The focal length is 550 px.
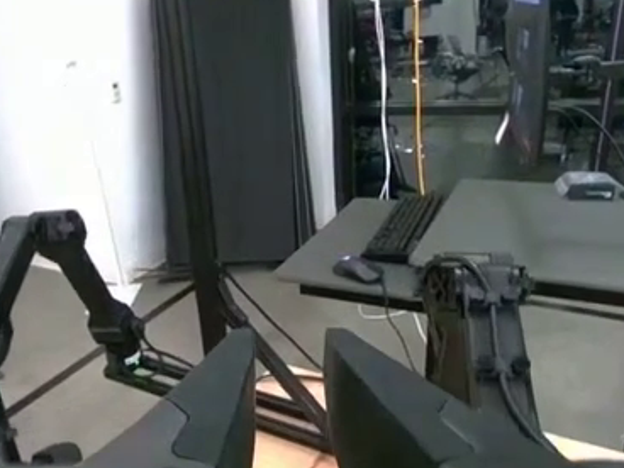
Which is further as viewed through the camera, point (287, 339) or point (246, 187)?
point (246, 187)

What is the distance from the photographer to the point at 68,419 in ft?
7.374

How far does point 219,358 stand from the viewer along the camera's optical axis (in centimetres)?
8.7

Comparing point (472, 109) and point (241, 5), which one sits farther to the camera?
point (472, 109)

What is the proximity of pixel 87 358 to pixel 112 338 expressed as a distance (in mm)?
1900

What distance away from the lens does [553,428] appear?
212.8 centimetres

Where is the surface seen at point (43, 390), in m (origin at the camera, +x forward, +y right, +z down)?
(2.425, -1.263, 0.738)

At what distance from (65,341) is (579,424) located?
8.034 ft

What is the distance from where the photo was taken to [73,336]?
9.528 feet

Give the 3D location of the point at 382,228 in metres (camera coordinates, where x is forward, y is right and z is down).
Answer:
(1.508, 0.182, -0.015)

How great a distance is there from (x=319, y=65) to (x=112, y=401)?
2416 mm

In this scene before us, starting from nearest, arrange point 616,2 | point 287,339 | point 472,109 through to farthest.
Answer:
point 287,339 → point 616,2 → point 472,109

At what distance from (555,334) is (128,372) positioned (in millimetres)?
2292

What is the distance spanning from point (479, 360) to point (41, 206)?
11.779 feet

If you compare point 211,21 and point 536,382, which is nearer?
point 536,382

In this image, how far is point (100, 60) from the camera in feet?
9.993

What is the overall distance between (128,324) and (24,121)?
9.188 ft

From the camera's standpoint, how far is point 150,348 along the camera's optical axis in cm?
108.2

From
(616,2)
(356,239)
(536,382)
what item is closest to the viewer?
(356,239)

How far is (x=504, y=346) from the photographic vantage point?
44.3cm

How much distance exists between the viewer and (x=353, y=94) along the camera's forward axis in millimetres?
3835

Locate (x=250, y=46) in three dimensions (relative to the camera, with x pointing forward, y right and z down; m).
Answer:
(3.423, -0.391, -1.155)

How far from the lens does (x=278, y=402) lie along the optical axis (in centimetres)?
94.3
